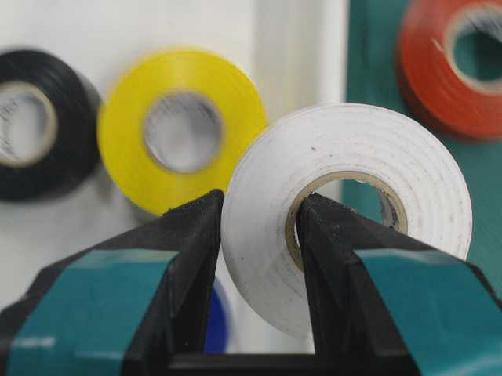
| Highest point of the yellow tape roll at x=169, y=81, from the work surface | 2.2 cm |
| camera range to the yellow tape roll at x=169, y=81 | 21.8 cm |
